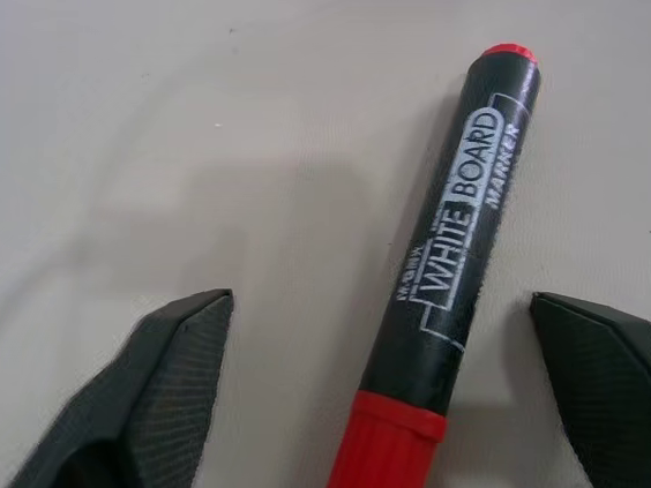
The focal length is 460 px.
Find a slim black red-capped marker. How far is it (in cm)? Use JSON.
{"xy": [396, 426], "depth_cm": 8.0}
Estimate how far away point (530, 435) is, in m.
0.092
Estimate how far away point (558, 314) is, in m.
0.088
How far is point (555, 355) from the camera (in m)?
0.089
